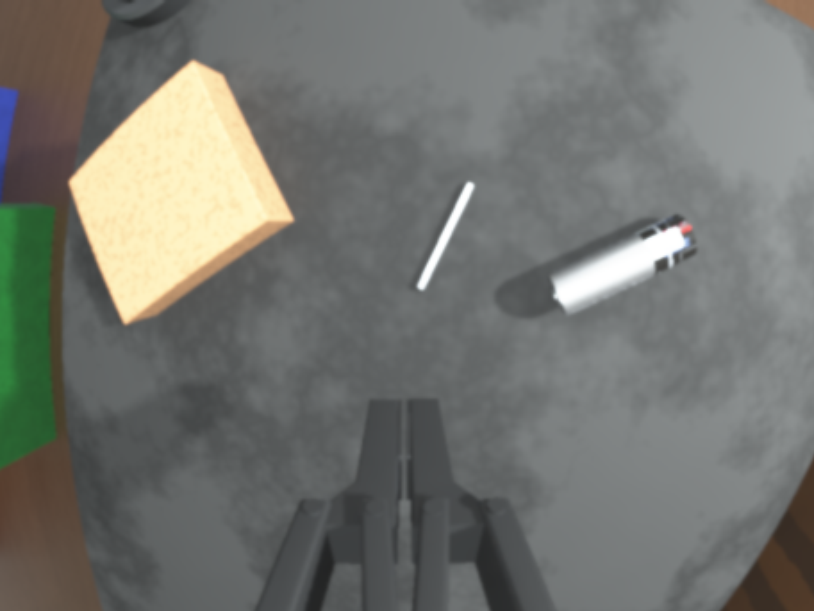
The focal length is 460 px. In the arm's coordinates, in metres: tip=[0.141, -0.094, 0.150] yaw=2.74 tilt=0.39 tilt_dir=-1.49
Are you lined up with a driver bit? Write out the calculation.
Driver bit: at (445, 236)
Where the gripper would land: (435, 353)
Offset right in the picture ≈ 0.005 m
Offset up in the picture ≈ 0.057 m
Picture right, in the arm's axes = (cos(yaw), sin(yaw)) = (cos(2.74), sin(2.74)) = (-0.920, 0.391)
Picture up, in the arm's axes = (-sin(yaw), cos(yaw)) = (-0.391, -0.920)
Move = offset right × picture right + offset up × picture up = 0.005 × (-0.920, 0.391) + 0.057 × (-0.391, -0.920) = (-0.027, -0.050) m
Goal = tip + move = (0.141, -0.094) + (-0.027, -0.050) = (0.114, -0.144) m
Length of the move = √((-0.027)² + (-0.050)²) = 0.057 m
Lined up (within 0.02 m)? 0.057 ≥ 0.02, so no
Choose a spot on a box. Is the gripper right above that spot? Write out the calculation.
Box: at (175, 193)
Where the gripper would land: (435, 353)
Offset right in the picture ≈ -0.126 m
Offset up in the picture ≈ 0.084 m
Picture right, in the arm's axes = (cos(yaw), sin(yaw)) = (cos(2.74), sin(2.74)) = (-0.920, 0.391)
Picture up, in the arm's axes = (-sin(yaw), cos(yaw)) = (-0.391, -0.920)
Move = offset right × picture right + offset up × picture up = -0.126 × (-0.920, 0.391) + 0.084 × (-0.391, -0.920) = (0.083, -0.127) m
Goal = tip + move = (0.141, -0.094) + (0.083, -0.127) = (0.224, -0.221) m
Length of the move = √(0.083² + (-0.127)²) = 0.152 m
Lined up (within 0.02 m)? 0.152 ≥ 0.02, so no
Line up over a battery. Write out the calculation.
Battery: at (622, 265)
Where the gripper would land: (435, 353)
Offset right in the picture ≈ 0.084 m
Offset up in the picture ≈ 0.048 m
Picture right, in the arm's axes = (cos(yaw), sin(yaw)) = (cos(2.74), sin(2.74)) = (-0.920, 0.391)
Picture up, in the arm's axes = (-sin(yaw), cos(yaw)) = (-0.391, -0.920)
Move = offset right × picture right + offset up × picture up = 0.084 × (-0.920, 0.391) + 0.048 × (-0.391, -0.920) = (-0.096, -0.011) m
Goal = tip + move = (0.141, -0.094) + (-0.096, -0.011) = (0.045, -0.105) m
Length of the move = √((-0.096)² + (-0.011)²) = 0.097 m
Lined up before moving (within 0.02 m)? 0.097 ≥ 0.02, so no
